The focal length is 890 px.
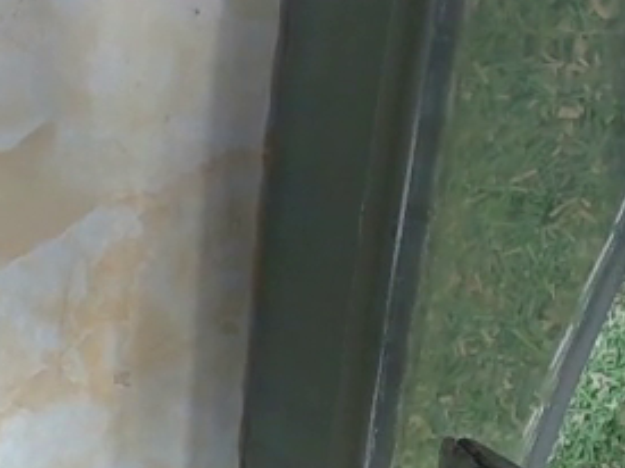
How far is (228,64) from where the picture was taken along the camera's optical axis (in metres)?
0.233

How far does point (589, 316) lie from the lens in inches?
7.39

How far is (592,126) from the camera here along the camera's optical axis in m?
0.182

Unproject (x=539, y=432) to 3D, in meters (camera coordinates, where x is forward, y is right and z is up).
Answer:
(0.193, 0.048, -0.043)

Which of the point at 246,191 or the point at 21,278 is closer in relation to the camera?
the point at 21,278

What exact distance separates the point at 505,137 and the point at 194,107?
0.261 ft

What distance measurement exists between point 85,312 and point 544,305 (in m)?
0.106

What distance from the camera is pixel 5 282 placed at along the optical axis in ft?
0.647

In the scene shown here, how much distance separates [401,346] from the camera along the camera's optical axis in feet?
0.655

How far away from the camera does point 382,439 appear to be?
0.201 meters

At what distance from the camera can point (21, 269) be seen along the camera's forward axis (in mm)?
200

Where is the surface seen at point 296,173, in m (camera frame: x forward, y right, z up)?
(0.234, -0.005, 0.015)

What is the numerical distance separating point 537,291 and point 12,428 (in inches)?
4.87

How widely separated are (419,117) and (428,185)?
15 mm

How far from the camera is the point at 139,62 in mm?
214

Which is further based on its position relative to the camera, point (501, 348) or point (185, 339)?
point (185, 339)

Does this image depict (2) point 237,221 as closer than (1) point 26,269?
No

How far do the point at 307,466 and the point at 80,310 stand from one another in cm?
7.2

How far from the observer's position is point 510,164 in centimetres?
18.9

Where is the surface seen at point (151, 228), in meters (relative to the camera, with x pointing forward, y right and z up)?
(0.225, -0.041, 0.001)

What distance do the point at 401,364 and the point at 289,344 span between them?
1.76 inches
